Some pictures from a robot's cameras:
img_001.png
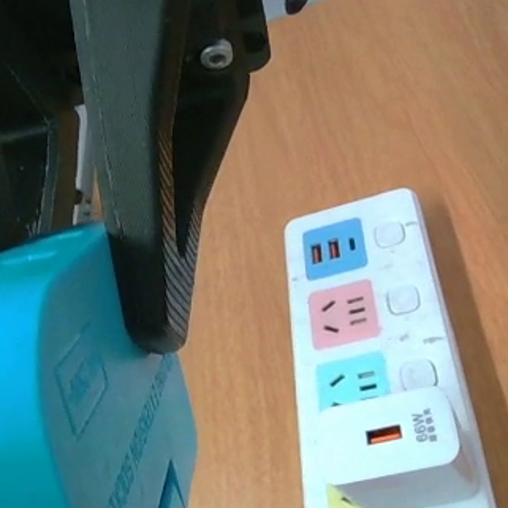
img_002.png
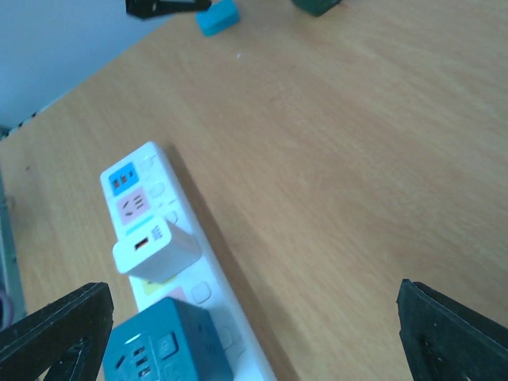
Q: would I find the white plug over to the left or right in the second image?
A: left
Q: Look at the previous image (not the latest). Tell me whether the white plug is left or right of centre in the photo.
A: right
